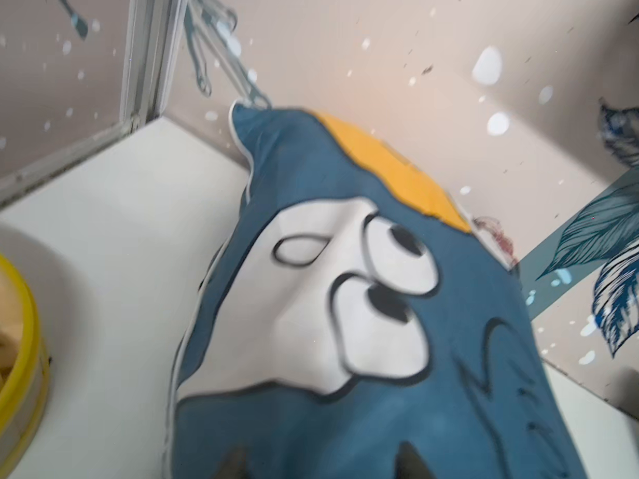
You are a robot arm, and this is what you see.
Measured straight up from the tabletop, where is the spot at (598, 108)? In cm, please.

~26.5 cm

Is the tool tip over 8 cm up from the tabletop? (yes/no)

Yes

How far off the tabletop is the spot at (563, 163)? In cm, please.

~20.8 cm

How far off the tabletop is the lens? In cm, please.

~27.7 cm

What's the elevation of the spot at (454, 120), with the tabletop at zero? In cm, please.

~17.8 cm

